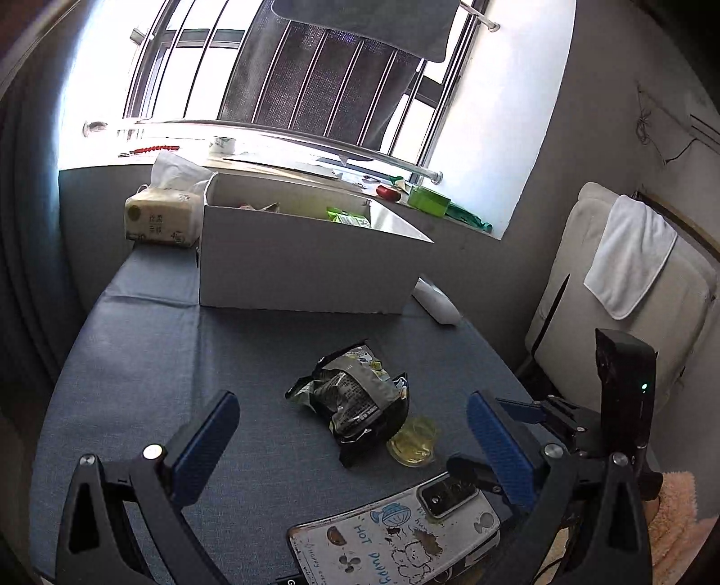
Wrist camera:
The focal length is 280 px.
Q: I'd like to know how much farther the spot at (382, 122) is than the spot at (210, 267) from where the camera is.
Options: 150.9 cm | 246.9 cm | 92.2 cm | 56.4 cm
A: 56.4 cm
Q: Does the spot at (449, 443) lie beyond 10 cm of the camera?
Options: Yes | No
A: Yes
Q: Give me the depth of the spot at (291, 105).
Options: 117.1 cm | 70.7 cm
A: 70.7 cm
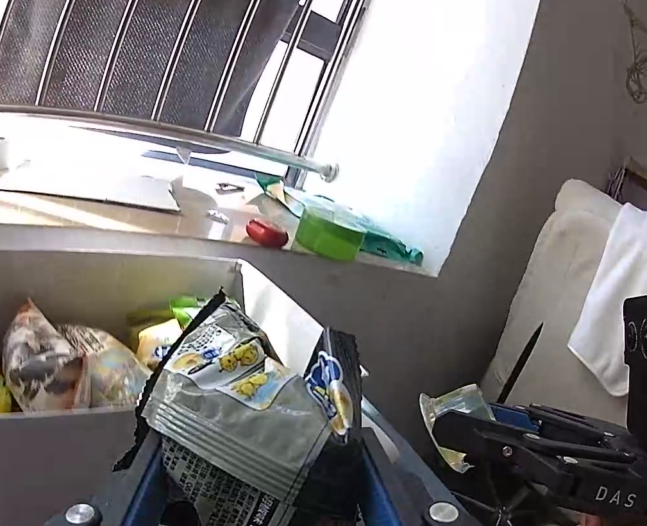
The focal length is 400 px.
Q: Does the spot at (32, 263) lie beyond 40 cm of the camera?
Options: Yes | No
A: No
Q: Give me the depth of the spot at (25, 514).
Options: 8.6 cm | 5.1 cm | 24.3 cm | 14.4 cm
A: 14.4 cm
